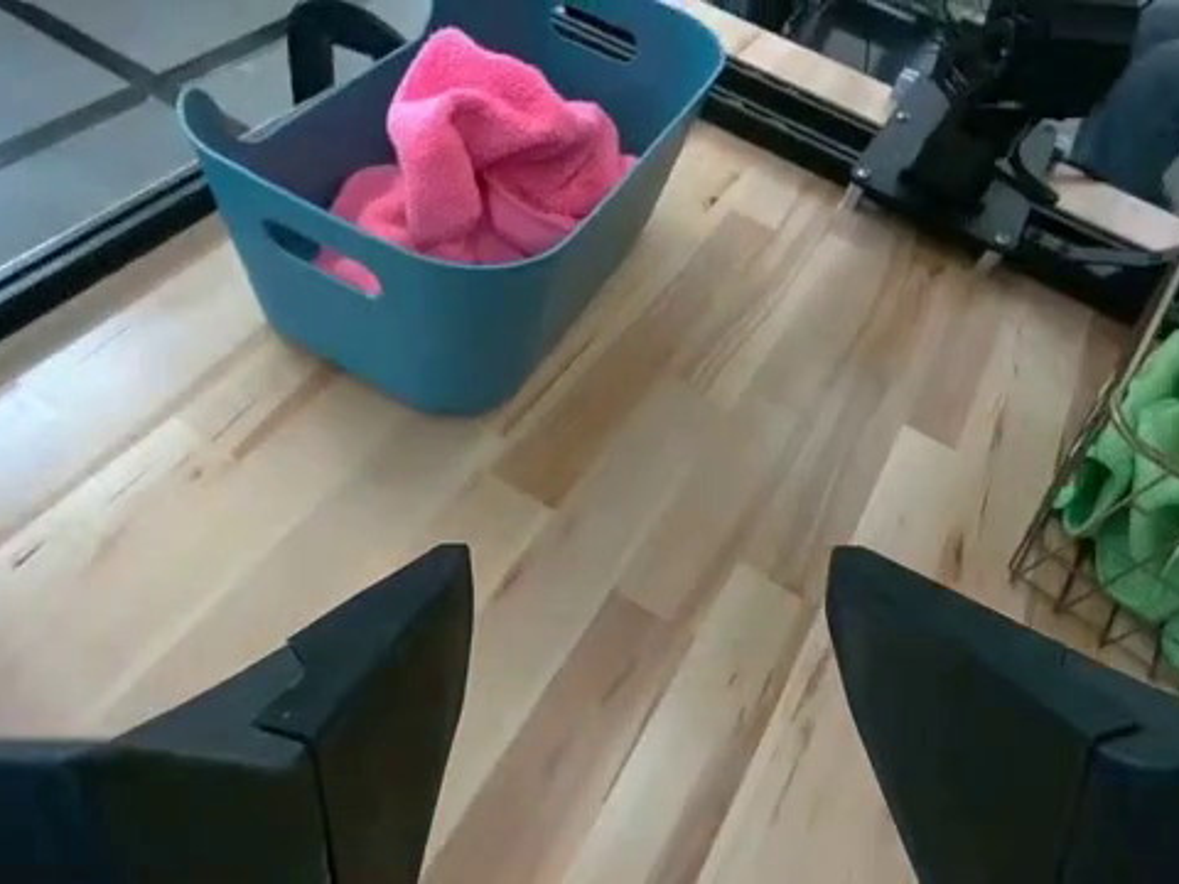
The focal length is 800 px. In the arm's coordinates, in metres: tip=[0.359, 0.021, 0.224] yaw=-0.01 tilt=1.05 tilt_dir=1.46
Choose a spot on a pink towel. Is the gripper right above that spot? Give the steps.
Pink towel: pixel (514, 160)
Where the gripper would land: below the picture
Error right in the picture ≈ -0.027 m
Error up in the picture ≈ 0.327 m
Picture right, in the arm's axes = (cos(yaw), sin(yaw)) = (cos(-0.01), sin(-0.01)) = (1.000, -0.010)
Picture up, in the arm's axes = (-sin(yaw), cos(yaw)) = (0.010, 1.000)
Move = error right × picture right + error up × picture up = -0.027 × (1.000, -0.010) + 0.327 × (0.010, 1.000) = (-0.024, 0.327) m
Target = tip + move = (0.359, 0.021) + (-0.024, 0.327) = (0.335, 0.348) m
Distance to move = √((-0.024)² + 0.327²) = 0.328 m
Lined up (within 0.02 m)? 0.328 ≥ 0.02, so no
